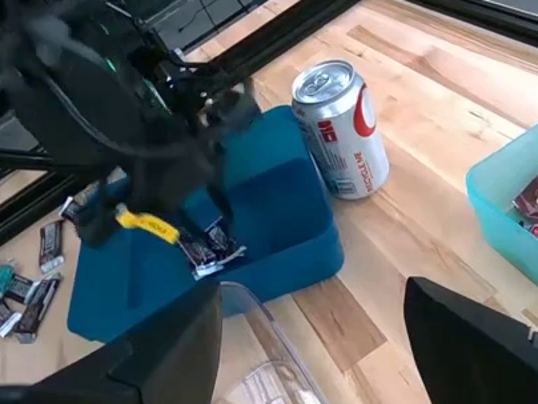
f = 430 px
Query: If a curtain were drawn across the photo starting from the right edge, would the blue tray at [132, 275] be hidden before the centre is?
Result: no
Query: If something struck the blue tray at [132, 275] on its right as seen in the photo, would the blue tray at [132, 275] move toward the middle or the edge of the frame?
Result: the edge
